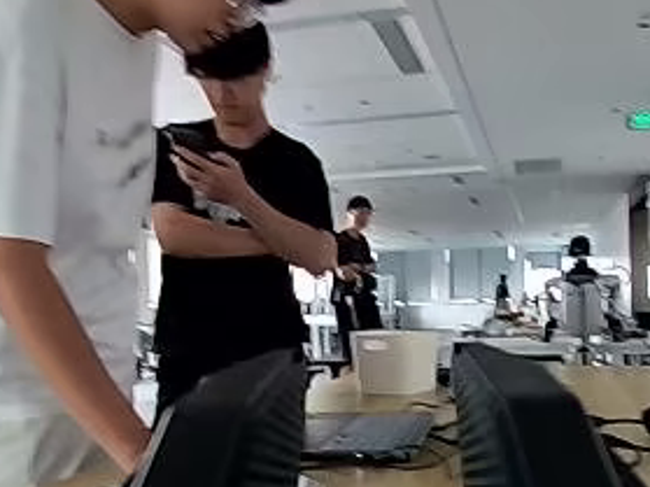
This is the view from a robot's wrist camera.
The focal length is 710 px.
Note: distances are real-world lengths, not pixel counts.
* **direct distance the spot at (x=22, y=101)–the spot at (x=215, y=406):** 79.6 cm
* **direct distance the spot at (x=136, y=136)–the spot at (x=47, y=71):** 13.3 cm
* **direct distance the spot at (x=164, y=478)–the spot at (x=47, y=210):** 78.2 cm
